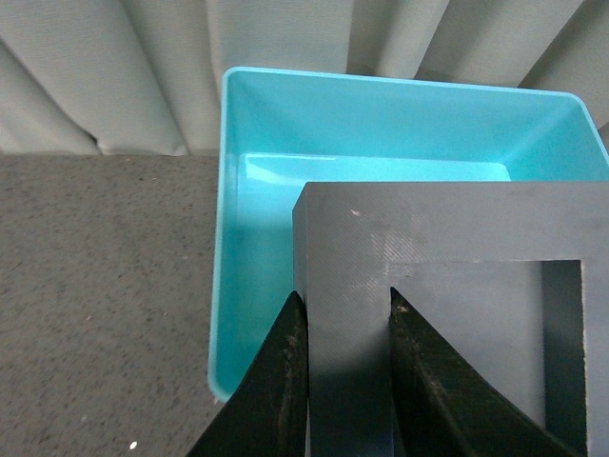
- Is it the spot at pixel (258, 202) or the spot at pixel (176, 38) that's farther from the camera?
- the spot at pixel (258, 202)
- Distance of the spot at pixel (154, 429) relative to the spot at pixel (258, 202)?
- 0.204 m
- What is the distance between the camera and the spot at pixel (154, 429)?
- 0.275 m
